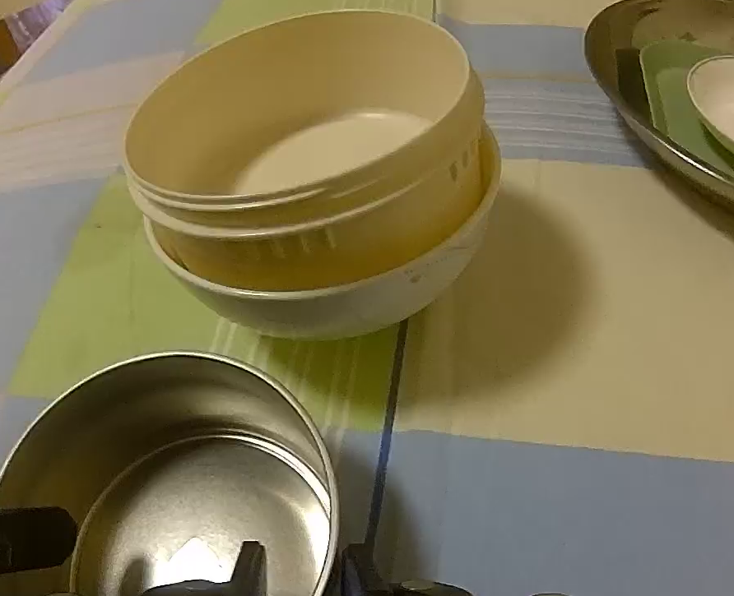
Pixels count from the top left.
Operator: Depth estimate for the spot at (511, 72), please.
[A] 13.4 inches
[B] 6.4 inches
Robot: A
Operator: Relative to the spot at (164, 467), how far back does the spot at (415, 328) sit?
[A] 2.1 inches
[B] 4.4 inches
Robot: A
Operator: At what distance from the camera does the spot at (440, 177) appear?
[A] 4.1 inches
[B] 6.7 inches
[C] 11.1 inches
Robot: B
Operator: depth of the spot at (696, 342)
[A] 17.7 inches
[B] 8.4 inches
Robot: B
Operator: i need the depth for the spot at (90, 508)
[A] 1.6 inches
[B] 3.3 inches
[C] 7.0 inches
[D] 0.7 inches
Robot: C
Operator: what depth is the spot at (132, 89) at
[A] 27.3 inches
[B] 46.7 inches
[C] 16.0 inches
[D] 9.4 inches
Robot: C
